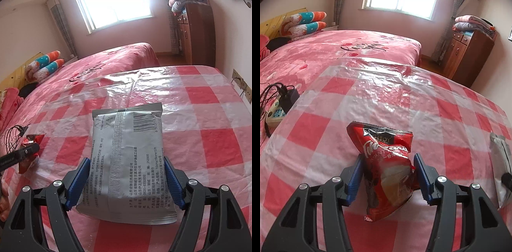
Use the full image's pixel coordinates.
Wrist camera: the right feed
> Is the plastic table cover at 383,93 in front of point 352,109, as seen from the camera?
No
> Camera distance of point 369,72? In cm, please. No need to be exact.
Around 26 centimetres
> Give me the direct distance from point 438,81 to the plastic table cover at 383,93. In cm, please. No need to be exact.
Around 17 centimetres
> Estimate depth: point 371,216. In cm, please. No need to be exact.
Around 8 centimetres
